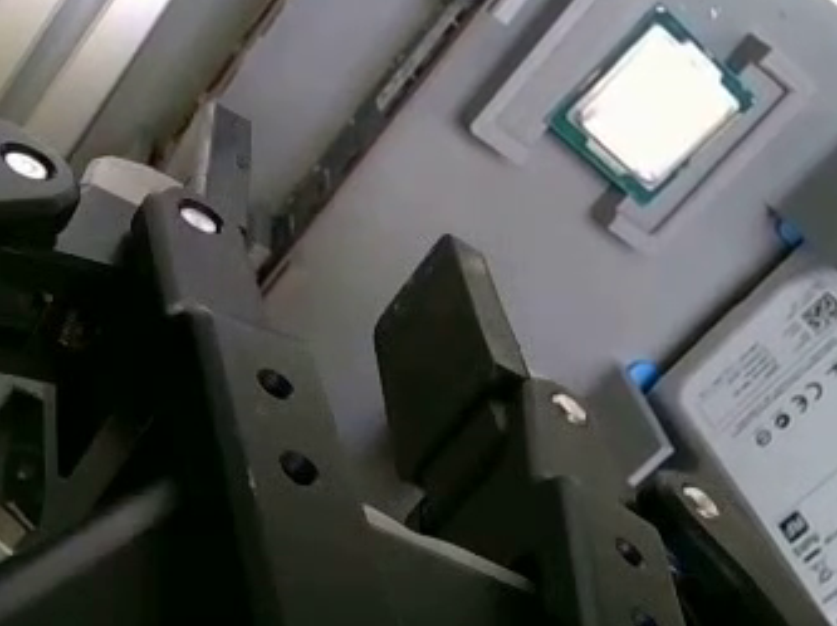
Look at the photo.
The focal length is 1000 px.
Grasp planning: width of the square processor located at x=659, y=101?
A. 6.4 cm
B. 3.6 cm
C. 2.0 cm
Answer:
B
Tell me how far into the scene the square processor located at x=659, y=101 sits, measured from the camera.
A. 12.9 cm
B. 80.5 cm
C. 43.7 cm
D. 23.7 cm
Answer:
D
